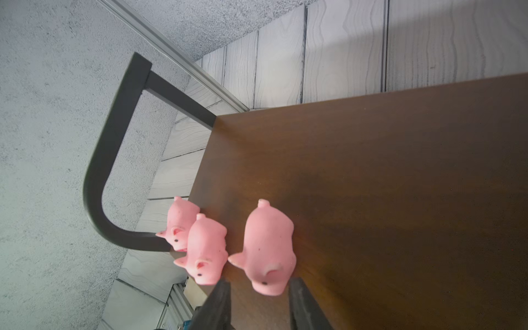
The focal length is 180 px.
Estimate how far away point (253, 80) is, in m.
0.54
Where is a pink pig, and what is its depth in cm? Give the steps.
Location: (266, 259)
Edge pixels: (244, 237), (296, 262)
Apparent span = sqrt((296 - 244)^2 + (262 - 237)^2) = 58 px
Real span ≈ 3.3 cm
Depth = focal length * real span / apparent span = 180 * 3.3 / 58 = 10.2 cm
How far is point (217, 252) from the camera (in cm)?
14.0
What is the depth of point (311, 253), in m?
0.11
